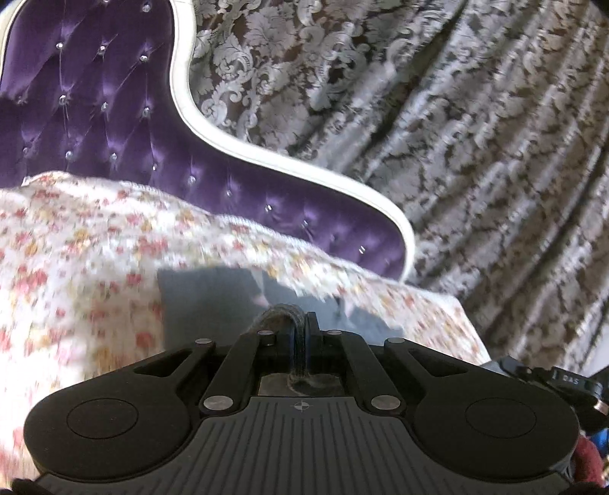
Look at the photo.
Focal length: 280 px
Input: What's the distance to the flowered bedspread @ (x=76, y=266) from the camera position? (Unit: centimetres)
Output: 27.5 centimeters.
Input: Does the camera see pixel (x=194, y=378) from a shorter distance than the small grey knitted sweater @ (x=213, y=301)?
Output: Yes.
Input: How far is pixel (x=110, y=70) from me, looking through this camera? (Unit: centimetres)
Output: 36.1 centimeters.
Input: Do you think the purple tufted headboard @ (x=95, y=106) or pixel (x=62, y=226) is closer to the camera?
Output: Pixel (x=62, y=226).
